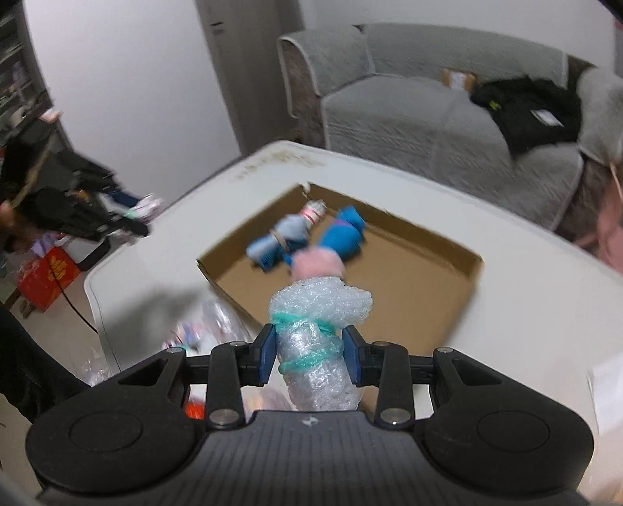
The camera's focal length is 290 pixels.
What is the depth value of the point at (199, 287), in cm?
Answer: Approximately 42.7 centimeters
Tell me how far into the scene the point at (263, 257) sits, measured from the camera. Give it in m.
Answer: Approximately 0.386 meters
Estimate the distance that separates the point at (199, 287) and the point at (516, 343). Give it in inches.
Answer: Approximately 17.1 inches
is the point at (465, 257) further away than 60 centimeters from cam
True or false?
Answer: False
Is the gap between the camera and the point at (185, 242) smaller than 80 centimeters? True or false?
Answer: True
